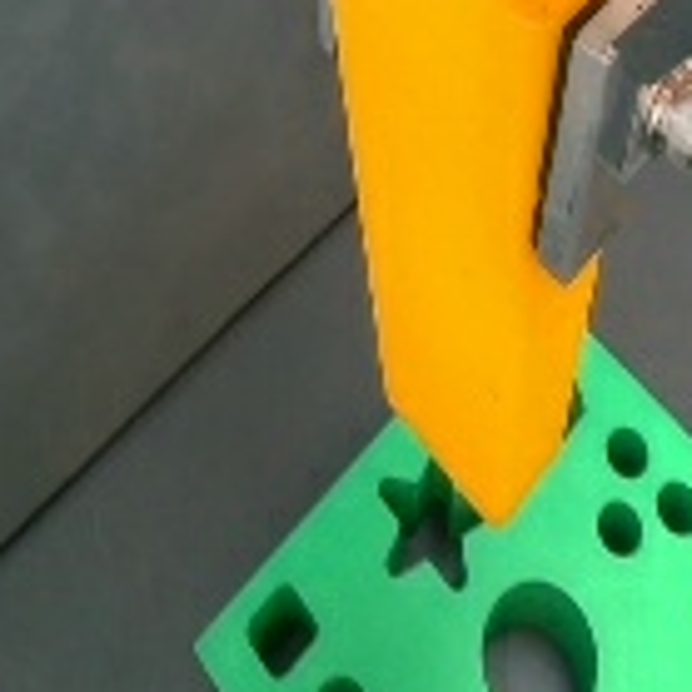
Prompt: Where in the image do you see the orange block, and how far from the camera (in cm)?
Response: <470, 107>, 13 cm

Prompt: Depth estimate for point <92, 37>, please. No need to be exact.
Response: roughly 43 cm

